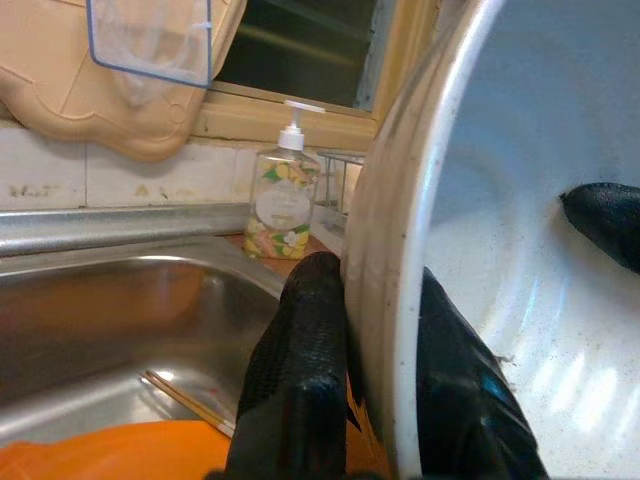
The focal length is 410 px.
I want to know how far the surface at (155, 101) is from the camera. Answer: 43.6 centimetres
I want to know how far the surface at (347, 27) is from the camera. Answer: 72.7 centimetres
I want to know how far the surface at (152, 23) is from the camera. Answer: 39.5 centimetres
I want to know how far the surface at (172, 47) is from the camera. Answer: 41.4 centimetres
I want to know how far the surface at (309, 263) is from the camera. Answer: 8.5 centimetres
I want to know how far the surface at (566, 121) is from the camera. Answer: 12.0 centimetres
